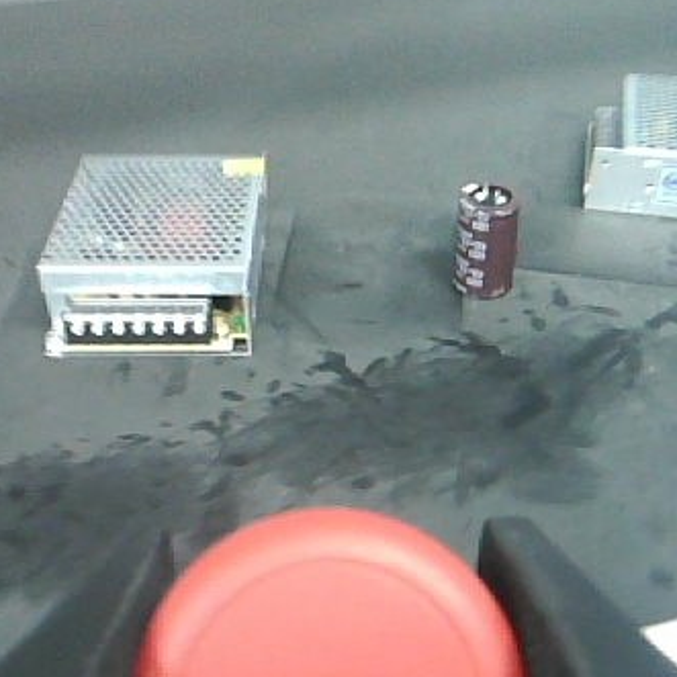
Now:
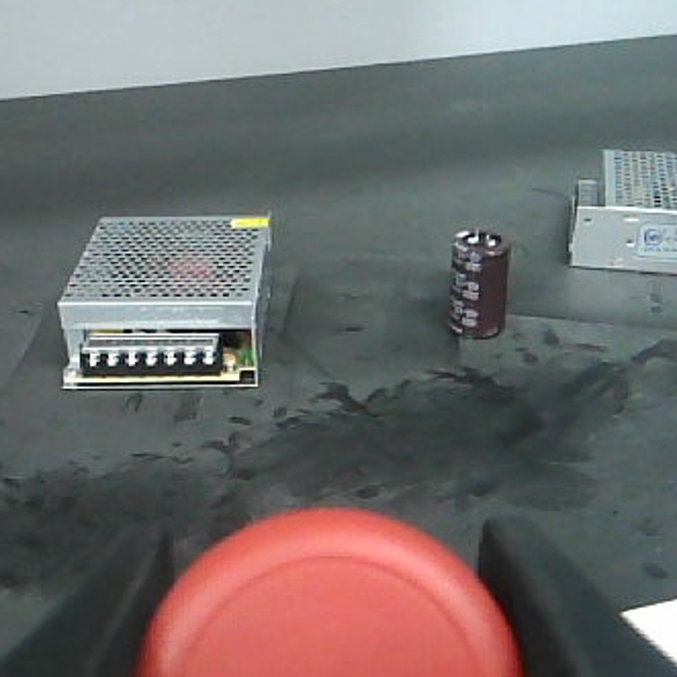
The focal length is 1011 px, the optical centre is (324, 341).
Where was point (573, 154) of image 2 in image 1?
[595, 69]
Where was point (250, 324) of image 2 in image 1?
[242, 290]
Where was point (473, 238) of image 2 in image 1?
[481, 193]
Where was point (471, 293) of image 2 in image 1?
[477, 253]
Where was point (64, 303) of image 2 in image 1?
[44, 267]
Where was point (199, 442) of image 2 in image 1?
[189, 422]
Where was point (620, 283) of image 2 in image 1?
[637, 231]
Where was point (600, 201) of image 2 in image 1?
[619, 139]
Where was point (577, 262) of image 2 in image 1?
[592, 205]
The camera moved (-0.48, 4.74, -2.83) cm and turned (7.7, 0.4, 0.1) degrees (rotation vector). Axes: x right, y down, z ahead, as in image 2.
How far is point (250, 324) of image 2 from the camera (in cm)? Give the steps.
Match in image 1: (242, 290)
Lens distortion: small
Corrected for the turn = (242, 290) rotated by (-7.7, -0.4, -0.1) degrees = (235, 426)
Shift in y = 426 - 324 = 102 px
Pixels from centre = 426 - 341 = 85 px
Depth = (focal length × move down - pixels from centre × move ahead) / shift = (1011 × 4.74 - 85 × (-2.83)) / 102 = (4792.14 - (-240.55)) / 102 = 5032.69 / 102 = 49.3 cm
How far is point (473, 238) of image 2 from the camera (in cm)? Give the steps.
Match in image 1: (481, 193)
Lens distortion: small
Corrected for the turn = (481, 193) rotated by (-7.7, -0.4, -0.1) degrees = (472, 330)
Shift in y = 330 - 238 = 92 px
Pixels from centre = 330 - 341 = -11 px
Depth = (focal length × move down - pixels from centre × move ahead) / shift = (1011 × 4.74 - (-11) × (-2.83)) / 92 = (4792.14 - 31.13) / 92 = 4761.01 / 92 = 51.8 cm
